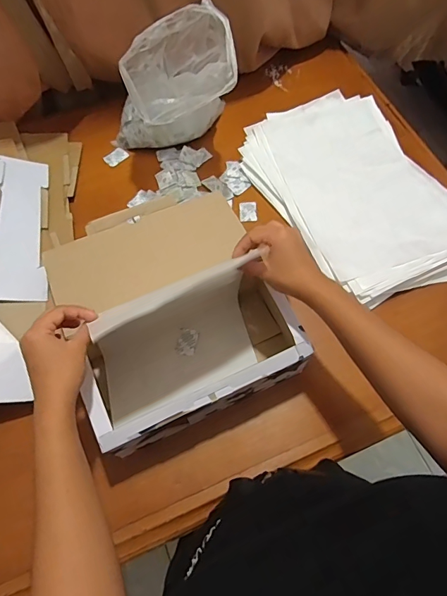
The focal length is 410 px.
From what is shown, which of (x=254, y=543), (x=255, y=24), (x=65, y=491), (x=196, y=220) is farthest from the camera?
(x=255, y=24)

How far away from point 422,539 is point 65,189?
711mm

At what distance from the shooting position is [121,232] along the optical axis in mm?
612

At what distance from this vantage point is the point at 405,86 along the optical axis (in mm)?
1847

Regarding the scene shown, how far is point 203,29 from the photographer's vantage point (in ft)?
1.835

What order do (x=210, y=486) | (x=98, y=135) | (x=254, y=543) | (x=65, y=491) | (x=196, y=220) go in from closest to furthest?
(x=65, y=491) → (x=254, y=543) → (x=210, y=486) → (x=196, y=220) → (x=98, y=135)

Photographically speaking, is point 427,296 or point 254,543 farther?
point 427,296

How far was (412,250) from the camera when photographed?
2.138ft

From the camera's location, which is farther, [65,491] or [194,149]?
[194,149]

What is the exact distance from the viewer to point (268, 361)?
50.5 cm

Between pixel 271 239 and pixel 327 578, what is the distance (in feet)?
1.182

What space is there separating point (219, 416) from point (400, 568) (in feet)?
0.886

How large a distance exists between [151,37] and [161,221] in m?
0.246

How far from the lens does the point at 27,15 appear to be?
61.0 centimetres

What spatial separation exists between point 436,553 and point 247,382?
0.250 meters

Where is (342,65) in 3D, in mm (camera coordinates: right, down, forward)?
(249, -489, 861)

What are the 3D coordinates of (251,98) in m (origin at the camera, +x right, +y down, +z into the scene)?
(0.057, -0.409, 0.841)

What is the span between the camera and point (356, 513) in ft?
1.409

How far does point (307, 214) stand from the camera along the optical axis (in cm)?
69.1

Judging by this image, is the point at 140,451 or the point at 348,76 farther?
the point at 348,76

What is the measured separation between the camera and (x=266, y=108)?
0.836 metres

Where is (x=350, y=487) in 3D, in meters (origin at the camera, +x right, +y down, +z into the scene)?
(0.136, 0.203, 0.440)

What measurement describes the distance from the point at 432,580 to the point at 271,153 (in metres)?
0.642
